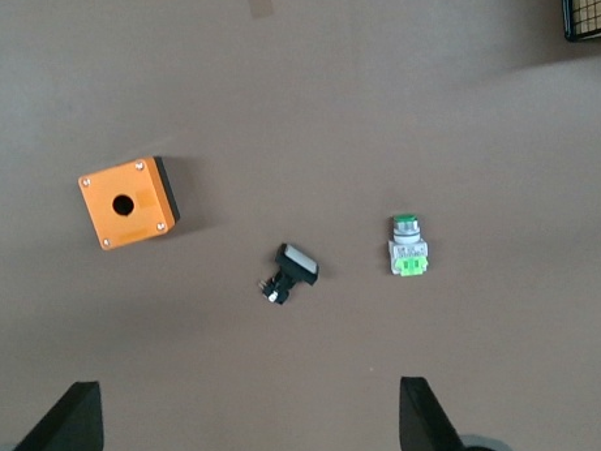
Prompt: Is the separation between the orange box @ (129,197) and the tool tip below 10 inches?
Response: no

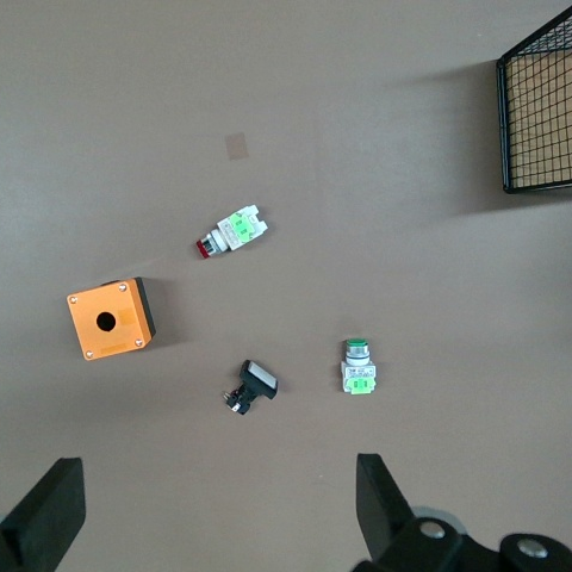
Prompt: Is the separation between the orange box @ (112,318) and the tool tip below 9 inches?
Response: no

